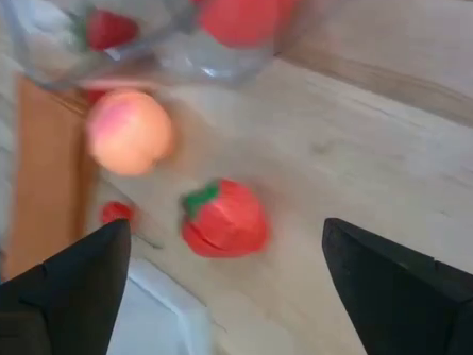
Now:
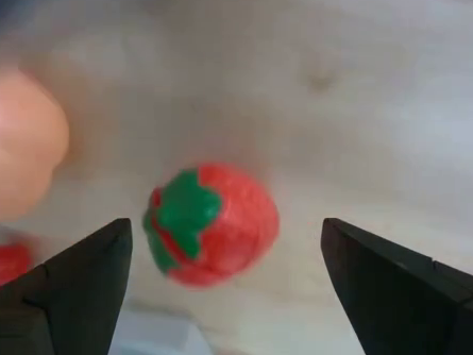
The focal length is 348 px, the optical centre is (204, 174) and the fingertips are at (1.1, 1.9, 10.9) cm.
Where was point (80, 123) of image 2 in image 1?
[182, 142]
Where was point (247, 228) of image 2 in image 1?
[237, 220]
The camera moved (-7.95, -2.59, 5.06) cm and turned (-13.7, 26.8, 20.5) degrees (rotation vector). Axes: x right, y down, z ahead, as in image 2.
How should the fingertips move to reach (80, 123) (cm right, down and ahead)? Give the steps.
Match in image 1: (182, 142)
Lens distortion: small
Without the rotation = (182, 142) rotated by (13.7, -26.8, -20.5) degrees = (-34, 88)
Disparity in x = -34 - 80 = -114 px
Pixels from centre = -34 - 204 = -238 px
Depth = (focal length * move right - pixels from centre * move ahead) / disparity = (348 * (-7.95) - (-238) * 5.06) / (-114) = (-2766.6 - (-1204.28)) / (-114) = -1562.32 / (-114) = 13.7 cm
Right of the camera = (x - centre x) * depth / focal length = (80 - 204) * 13.7 / 348 = -4.9 cm
Down from the camera = (y - centre y) * depth / focal length = (123 - 174) * 13.7 / 348 = -2.0 cm
From the fingertips = (right, down, depth) - fingertips = (-4.9, -2.0, 13.7) - (1.1, 1.9, 10.9) = (-6.0, -3.9, 2.8) cm
Is that point where the fingertips would close? no
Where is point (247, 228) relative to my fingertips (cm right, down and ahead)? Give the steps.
Match in image 1: (237, 220)
Lens distortion: small
Without the rotation = (237, 220) rotated by (13.7, -26.8, -20.5) degrees = (70, 152)
Disparity in x = 70 - 247 = -177 px
Pixels from centre = 70 - 204 = -134 px
Depth = (focal length * move right - pixels from centre * move ahead) / disparity = (348 * (-7.95) - (-134) * 5.06) / (-177) = (-2766.6 - (-678.04)) / (-177) = -2088.56 / (-177) = 11.8 cm
Right of the camera = (x - centre x) * depth / focal length = (247 - 204) * 11.8 / 348 = 1.5 cm
Down from the camera = (y - centre y) * depth / focal length = (228 - 174) * 11.8 / 348 = 1.8 cm
From the fingertips = (right, down, depth) - fingertips = (1.5, 1.8, 11.8) - (1.1, 1.9, 10.9) = (0.4, -0.1, 0.9) cm
Is that point where the fingertips would close? maybe
